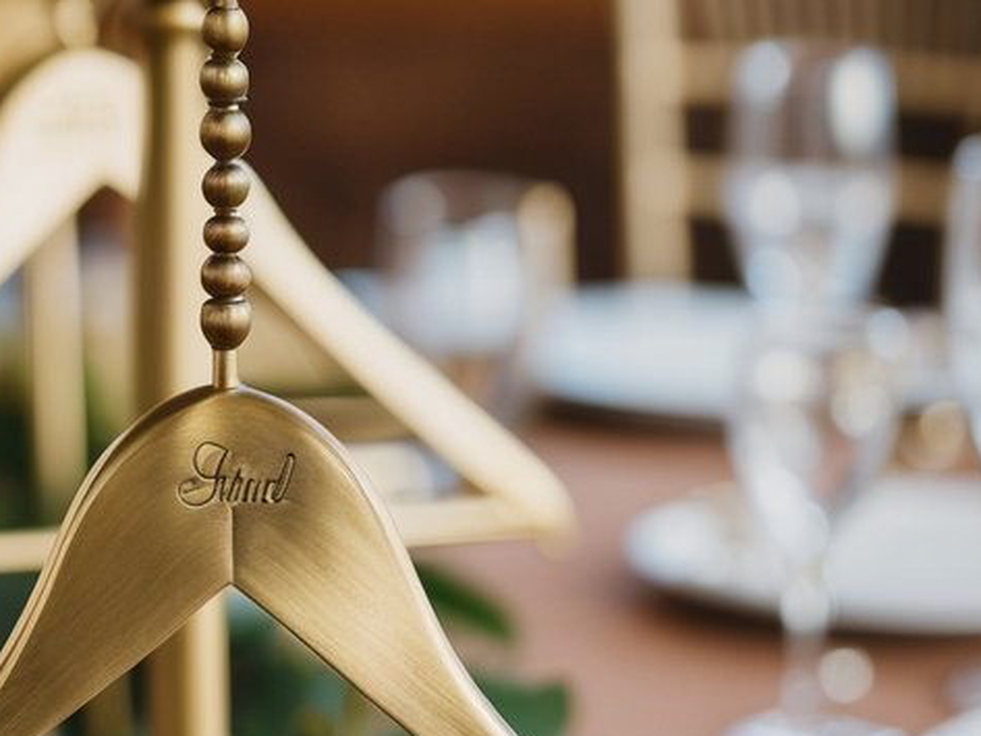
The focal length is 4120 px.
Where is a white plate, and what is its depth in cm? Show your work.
Location: (675, 349)
Endpoints: (534, 349), (942, 359)
Span in the image = √((942 − 534)² + (359 − 349)²) = 408 px
Real span ≈ 25.8 cm
Distance from the camera = focal length × real span / span in the image = 4120 × 25.8 / 408 = 260.5 cm
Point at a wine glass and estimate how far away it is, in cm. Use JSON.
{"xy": [801, 506], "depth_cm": 173.1}
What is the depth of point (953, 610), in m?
1.898
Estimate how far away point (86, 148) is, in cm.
127.8
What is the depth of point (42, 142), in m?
1.274
